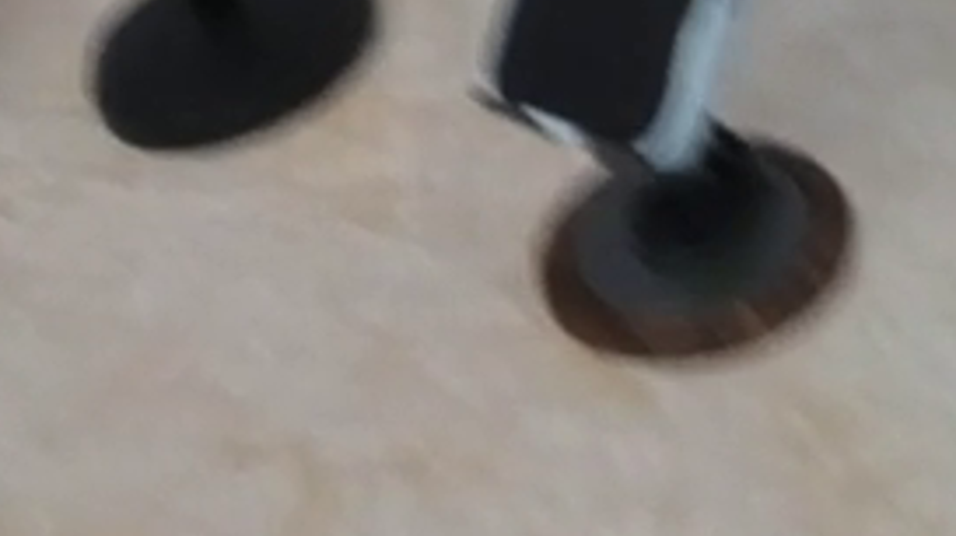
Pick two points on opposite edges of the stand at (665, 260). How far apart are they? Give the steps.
Physical size: about 9.3 cm
Edges: (550, 305), (841, 194)
Size in pixels = sqrt((841 - 550)^2 + (305 - 194)^2) = 311 px
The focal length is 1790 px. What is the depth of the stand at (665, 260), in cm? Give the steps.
Depth = focal length * physical size / size in pixels = 1790 * 9.3 / 311 = 53.5 cm
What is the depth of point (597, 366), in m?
0.506
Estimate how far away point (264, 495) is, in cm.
51.5
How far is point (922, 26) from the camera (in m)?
0.557
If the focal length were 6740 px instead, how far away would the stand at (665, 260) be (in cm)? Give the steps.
Depth = focal length * physical size / size in pixels = 6740 * 9.3 / 311 = 201.5 cm
